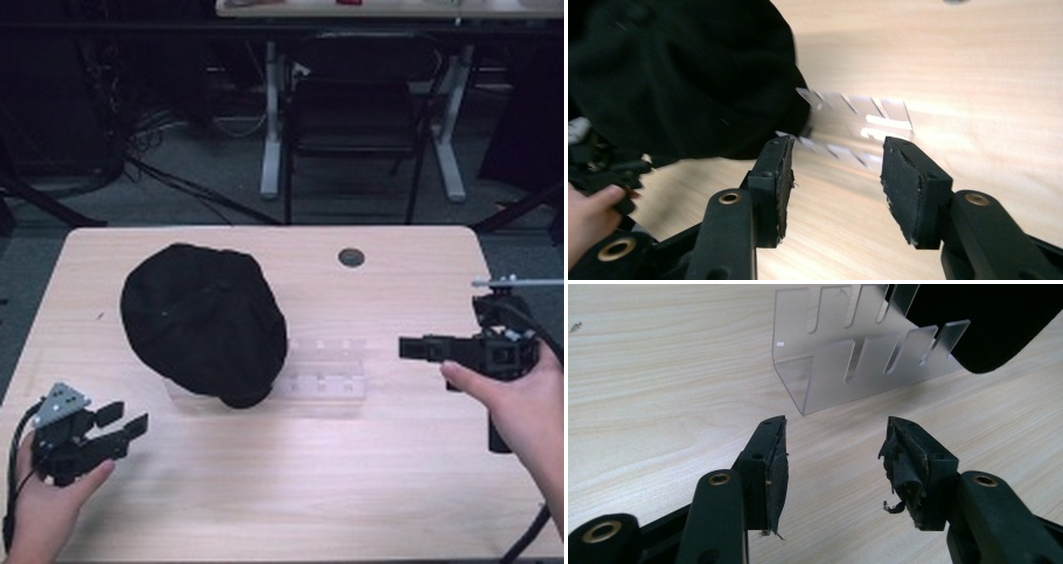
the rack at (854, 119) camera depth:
36.2 cm.
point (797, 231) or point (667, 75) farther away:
Point (797, 231).
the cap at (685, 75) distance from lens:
21.5 cm.
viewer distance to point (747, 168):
42.4 cm.
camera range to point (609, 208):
34.2 cm.
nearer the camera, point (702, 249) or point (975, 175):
Point (702, 249).
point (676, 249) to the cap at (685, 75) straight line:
18.9 cm.
